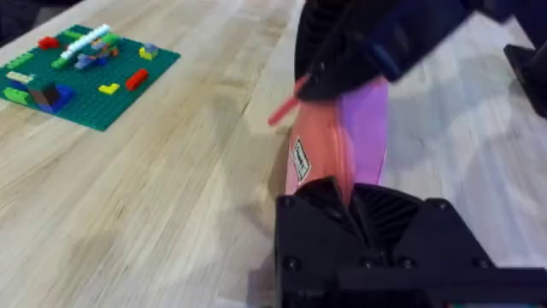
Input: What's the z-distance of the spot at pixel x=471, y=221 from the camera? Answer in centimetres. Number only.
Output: 29.8
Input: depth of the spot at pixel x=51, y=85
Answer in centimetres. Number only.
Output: 30.8
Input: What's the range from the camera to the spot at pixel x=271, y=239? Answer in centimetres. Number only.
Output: 26.1
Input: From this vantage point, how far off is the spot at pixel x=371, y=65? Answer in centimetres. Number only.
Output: 15.2
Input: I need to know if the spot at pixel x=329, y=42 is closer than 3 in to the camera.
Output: no
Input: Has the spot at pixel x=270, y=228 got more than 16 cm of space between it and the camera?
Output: yes
